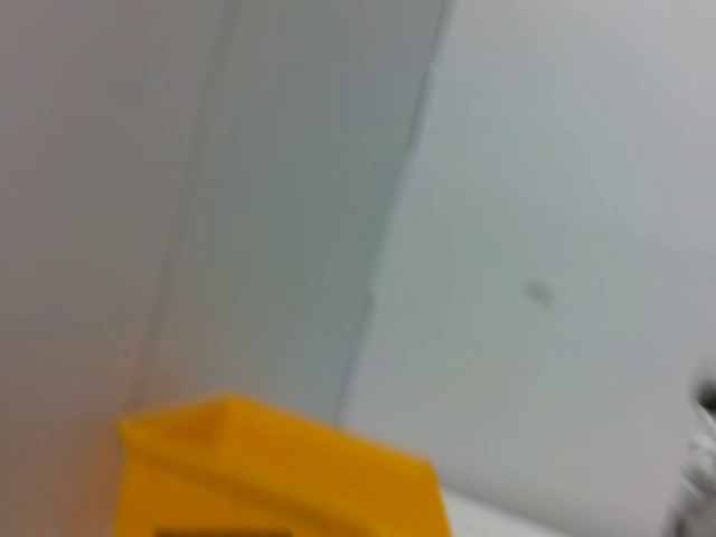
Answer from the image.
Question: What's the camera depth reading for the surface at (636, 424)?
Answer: 76.2 centimetres.

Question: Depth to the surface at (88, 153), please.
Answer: 40.2 centimetres.

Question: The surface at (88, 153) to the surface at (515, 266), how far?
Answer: 54.1 centimetres.

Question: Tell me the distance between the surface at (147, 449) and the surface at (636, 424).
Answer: 55.3 centimetres.

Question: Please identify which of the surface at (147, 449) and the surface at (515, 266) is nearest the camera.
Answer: The surface at (147, 449).

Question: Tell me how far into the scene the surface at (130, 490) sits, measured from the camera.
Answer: 45.1 centimetres.

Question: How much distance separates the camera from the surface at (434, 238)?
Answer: 84.5 centimetres.

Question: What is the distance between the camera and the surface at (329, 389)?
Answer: 78.5 centimetres.

